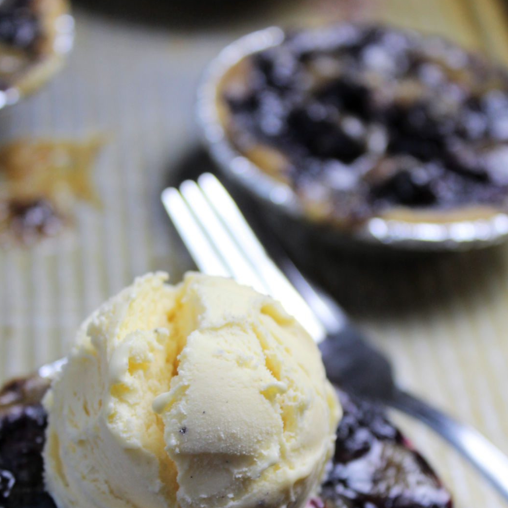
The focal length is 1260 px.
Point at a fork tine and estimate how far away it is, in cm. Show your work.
Location: (255, 255)
Endpoints: (199, 178), (320, 339)
Apparent span = sqrt((320 - 199)^2 + (339 - 178)^2) = 201 px
True span ≈ 5.6 cm
Depth = focal length * true span / apparent span = 1260 * 5.6 / 201 = 35.1 cm
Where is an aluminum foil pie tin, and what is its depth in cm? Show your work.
Location: (291, 202)
Endpoints: (197, 100), (483, 247)
Apparent span = sqrt((483 - 197)^2 + (247 - 100)^2) = 322 px
True span ≈ 9.2 cm
Depth = focal length * true span / apparent span = 1260 * 9.2 / 322 = 36.0 cm
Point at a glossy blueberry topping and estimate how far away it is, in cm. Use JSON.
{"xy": [391, 124], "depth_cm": 39.1}
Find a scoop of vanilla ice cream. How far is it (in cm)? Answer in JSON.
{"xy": [185, 426], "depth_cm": 24.5}
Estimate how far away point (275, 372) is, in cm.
25.7
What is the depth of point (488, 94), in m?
0.41
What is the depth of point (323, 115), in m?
0.39
